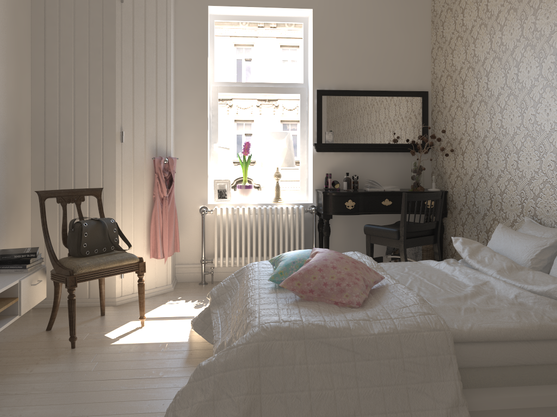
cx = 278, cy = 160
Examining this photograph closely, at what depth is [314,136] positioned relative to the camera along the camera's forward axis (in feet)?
14.4

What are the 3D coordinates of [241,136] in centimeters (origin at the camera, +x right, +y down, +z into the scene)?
(-36, -23, 459)

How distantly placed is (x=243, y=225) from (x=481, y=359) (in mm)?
2664

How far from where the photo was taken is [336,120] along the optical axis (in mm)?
4414

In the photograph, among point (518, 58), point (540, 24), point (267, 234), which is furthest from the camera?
point (267, 234)

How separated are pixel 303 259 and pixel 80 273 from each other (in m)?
1.41

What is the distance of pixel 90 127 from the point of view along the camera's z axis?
3580mm

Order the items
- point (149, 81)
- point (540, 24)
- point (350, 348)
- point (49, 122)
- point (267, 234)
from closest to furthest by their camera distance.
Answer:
point (350, 348)
point (540, 24)
point (49, 122)
point (149, 81)
point (267, 234)

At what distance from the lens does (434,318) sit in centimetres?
171

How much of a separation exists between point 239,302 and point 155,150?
1.93m

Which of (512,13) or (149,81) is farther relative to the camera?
(149,81)

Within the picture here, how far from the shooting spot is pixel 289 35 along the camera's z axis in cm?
466

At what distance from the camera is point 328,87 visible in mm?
4413

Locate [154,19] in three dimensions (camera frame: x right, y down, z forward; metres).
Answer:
(-1.00, -1.13, 3.87)

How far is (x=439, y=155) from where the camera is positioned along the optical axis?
14.2 ft

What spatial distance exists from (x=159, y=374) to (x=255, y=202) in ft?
7.24

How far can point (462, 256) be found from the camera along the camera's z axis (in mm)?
2714

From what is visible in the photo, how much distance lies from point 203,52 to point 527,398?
3.55 m

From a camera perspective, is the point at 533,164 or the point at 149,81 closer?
the point at 533,164

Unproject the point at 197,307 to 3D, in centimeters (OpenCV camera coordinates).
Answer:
(-60, 109, 354)

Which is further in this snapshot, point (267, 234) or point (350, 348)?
point (267, 234)

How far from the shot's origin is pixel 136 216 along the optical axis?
3.74 m

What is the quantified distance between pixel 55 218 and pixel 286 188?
6.72 feet
